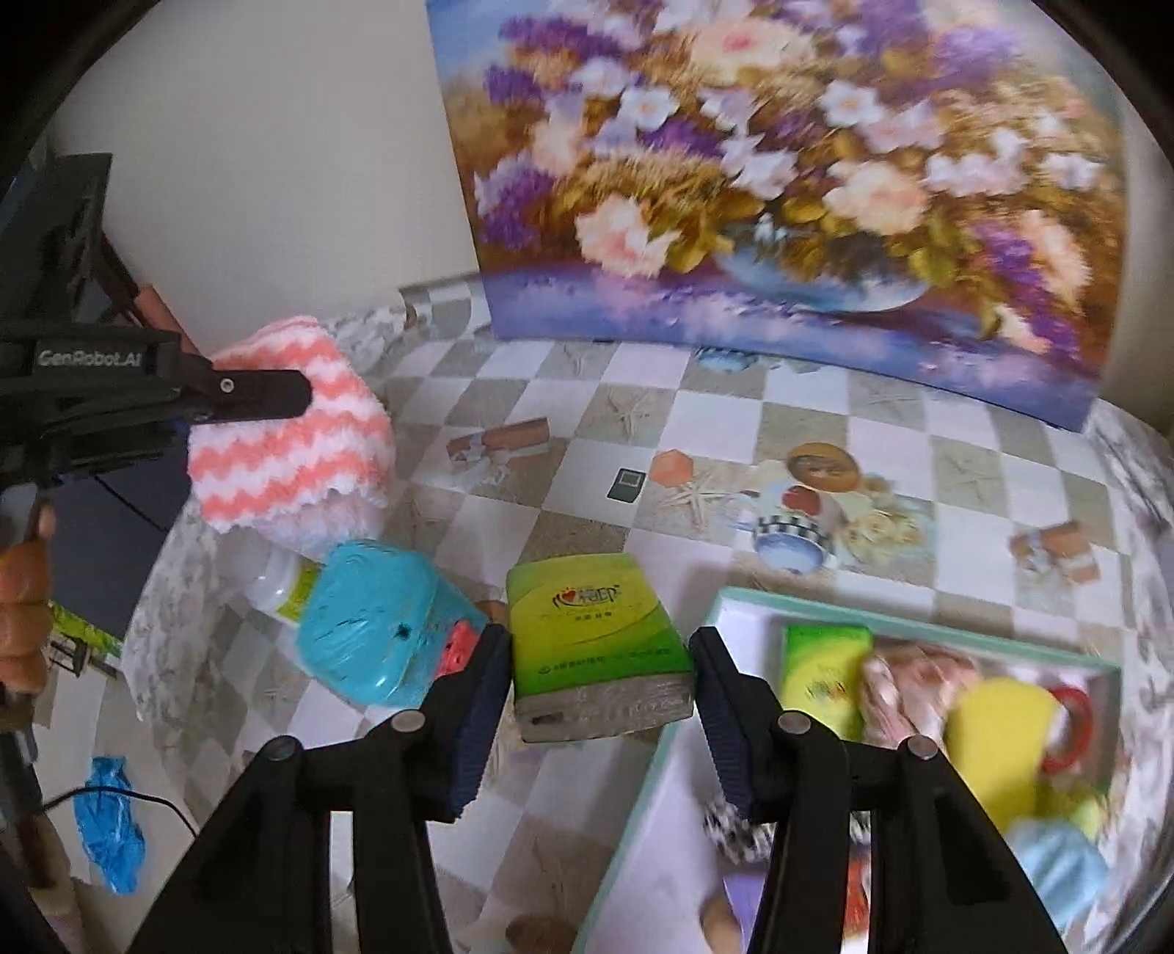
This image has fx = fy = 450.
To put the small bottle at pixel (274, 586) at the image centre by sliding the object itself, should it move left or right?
right
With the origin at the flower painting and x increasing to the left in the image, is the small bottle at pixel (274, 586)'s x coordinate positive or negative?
positive
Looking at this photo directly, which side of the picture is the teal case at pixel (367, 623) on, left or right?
left
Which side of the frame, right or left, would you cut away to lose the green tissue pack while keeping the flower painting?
left
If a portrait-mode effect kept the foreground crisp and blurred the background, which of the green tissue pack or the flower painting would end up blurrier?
the flower painting
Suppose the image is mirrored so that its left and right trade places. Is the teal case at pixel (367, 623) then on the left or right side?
right
